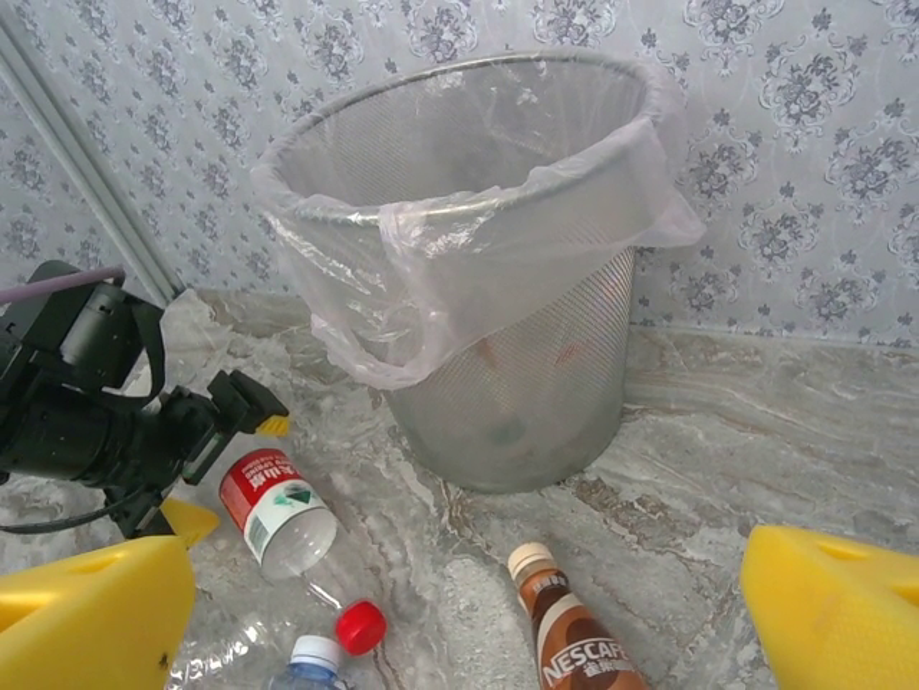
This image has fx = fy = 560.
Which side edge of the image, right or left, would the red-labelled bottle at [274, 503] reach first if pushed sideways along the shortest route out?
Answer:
Left
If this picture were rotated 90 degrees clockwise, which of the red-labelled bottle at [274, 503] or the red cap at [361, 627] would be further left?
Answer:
The red cap
